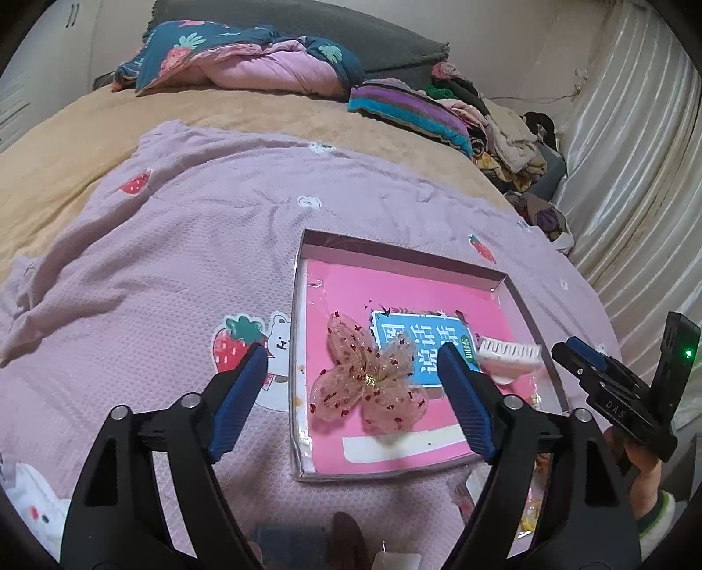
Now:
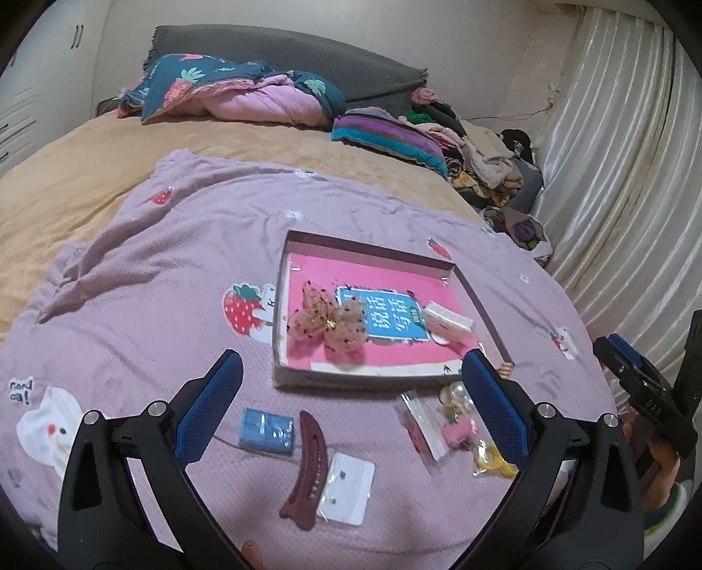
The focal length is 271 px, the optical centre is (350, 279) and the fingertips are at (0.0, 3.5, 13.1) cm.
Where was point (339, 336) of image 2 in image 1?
[385, 407]
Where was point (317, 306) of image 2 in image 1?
[351, 356]
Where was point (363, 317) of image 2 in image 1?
[412, 367]
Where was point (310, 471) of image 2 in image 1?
out of view
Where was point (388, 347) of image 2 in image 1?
[440, 399]
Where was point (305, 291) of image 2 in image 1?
[332, 330]
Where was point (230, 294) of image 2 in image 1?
[222, 335]
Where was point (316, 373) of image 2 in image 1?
[354, 467]
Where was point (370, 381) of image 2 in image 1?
[425, 467]
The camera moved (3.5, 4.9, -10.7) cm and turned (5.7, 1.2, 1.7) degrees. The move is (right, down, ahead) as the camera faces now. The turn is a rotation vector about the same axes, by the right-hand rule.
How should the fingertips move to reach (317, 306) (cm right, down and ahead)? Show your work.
Same point in image 1: (351, 356)
Lens distortion: small
With the camera's turn undone = (351, 356) rotated by (-5.7, -1.2, -1.7) degrees = (348, 386)
Shift in y = 386 − 306 = 80 px
Pixels from centre = 386 − 279 = 107 px
Depth = (focal length × move down − pixels from centre × move ahead) / shift = (271 × 4.9 − 107 × (-10.7)) / 80 = (1327.9 − (-1144.9)) / 80 = 2472.8 / 80 = 30.9 cm
Right of the camera = (x − centre x) × depth / focal length = (317 − 350) × 30.9 / 271 = -3.8 cm
Down from the camera = (y − centre y) × depth / focal length = (306 − 279) × 30.9 / 271 = 3.1 cm
Offset = (right, down, depth) − fingertips = (-3.8, 3.1, 30.9) − (0.0, 3.5, 13.1) = (-3.8, -0.4, 17.8) cm
Between the fingers? no
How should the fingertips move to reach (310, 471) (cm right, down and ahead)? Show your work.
Same point in image 1: out of view, so can't triangulate
Depth by eye ≈ 17.3 cm
Right of the camera ≈ -3.1 cm
Down from the camera ≈ 15.3 cm
Offset = (right, down, depth) − fingertips = (-3.1, 15.3, 17.3) − (0.0, 3.5, 13.1) = (-3.1, 11.8, 4.2) cm
Between the fingers? no
